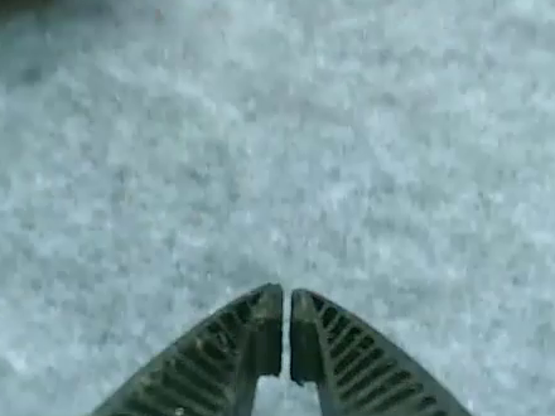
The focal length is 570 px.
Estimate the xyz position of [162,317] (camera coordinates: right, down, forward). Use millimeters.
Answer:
(-29, 28, 148)

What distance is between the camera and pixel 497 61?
15.3cm

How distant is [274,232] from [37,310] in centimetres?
6.3

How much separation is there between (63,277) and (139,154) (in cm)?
3.7

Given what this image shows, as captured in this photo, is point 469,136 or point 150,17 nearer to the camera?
point 469,136

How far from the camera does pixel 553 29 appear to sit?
15.4 cm

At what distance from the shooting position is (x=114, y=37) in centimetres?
17.0

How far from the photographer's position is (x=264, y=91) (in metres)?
0.16

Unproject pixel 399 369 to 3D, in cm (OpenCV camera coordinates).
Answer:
(2.1, 2.8, 9.8)

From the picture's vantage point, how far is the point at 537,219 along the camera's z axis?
14.2 centimetres

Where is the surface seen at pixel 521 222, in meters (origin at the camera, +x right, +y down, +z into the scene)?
(0.063, 0.004, 0.142)

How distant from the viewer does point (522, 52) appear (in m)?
0.15

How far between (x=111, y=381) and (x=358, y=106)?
0.10 m

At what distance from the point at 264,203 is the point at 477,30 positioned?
78 mm

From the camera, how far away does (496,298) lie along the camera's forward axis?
0.455ft

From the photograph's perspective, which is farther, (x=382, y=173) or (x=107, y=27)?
(x=107, y=27)

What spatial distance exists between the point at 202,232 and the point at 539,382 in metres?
0.09

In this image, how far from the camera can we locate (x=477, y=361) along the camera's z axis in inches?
5.35

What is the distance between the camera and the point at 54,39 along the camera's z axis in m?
0.17

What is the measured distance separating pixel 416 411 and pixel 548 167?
86mm

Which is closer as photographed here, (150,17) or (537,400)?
(537,400)
